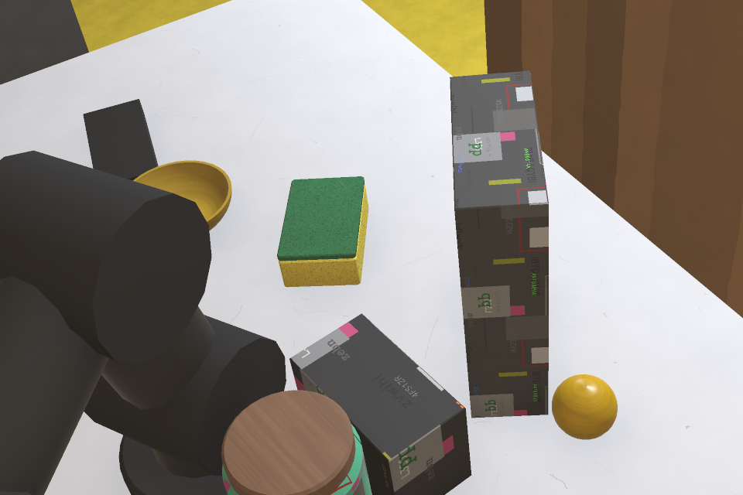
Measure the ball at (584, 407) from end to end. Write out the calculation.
Real size ≈ 4.6 cm
Edges: (552, 407), (617, 407)
Apparent size = 617 - 552 = 65 px
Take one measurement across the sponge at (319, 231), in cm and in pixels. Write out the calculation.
Real size ≈ 7.5 cm
Edges: (282, 231), (365, 231)
Apparent size = 365 - 282 = 83 px
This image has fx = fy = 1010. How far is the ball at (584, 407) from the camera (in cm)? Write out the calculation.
Distance from the camera = focal length × real size / apparent size = 1010 × 4.6 / 65 = 71.5 cm
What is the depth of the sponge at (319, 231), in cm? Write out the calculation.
Distance from the camera = focal length × real size / apparent size = 1010 × 7.5 / 83 = 91.3 cm
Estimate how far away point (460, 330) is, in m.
0.847
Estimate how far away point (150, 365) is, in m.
0.625
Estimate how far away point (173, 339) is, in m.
0.596
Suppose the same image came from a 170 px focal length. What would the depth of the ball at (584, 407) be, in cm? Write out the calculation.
Distance from the camera = focal length × real size / apparent size = 170 × 4.6 / 65 = 12.0 cm
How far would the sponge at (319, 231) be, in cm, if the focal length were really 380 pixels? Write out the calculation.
Distance from the camera = focal length × real size / apparent size = 380 × 7.5 / 83 = 34.3 cm
